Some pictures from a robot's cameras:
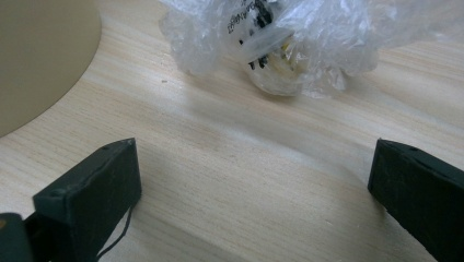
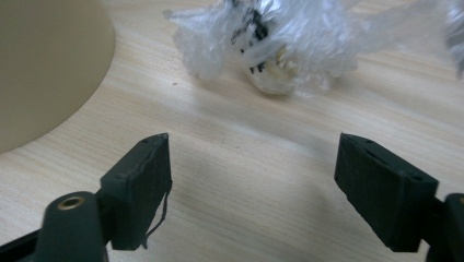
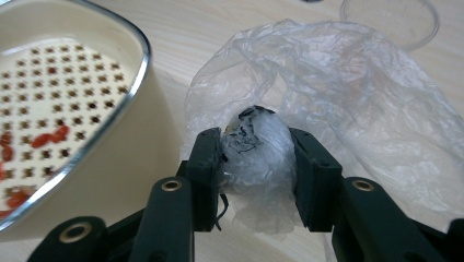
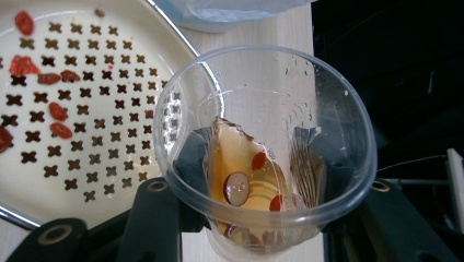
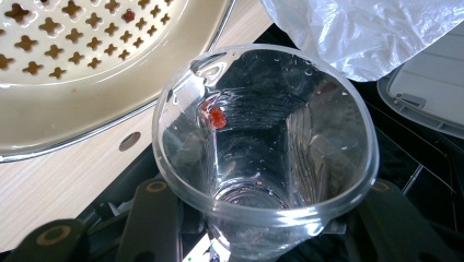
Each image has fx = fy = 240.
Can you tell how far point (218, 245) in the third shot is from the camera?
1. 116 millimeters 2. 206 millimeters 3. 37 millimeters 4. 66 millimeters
2.
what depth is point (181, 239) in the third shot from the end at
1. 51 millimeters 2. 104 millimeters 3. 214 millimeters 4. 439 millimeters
1.
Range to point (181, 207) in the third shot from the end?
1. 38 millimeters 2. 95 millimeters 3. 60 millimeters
3.
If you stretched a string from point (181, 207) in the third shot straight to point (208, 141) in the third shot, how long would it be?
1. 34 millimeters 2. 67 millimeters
1.
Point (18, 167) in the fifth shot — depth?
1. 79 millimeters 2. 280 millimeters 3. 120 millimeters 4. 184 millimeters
2.
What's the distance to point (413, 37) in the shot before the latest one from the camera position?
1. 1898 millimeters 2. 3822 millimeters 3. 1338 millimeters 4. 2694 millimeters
3.
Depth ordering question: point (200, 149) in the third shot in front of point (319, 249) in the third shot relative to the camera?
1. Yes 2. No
1.
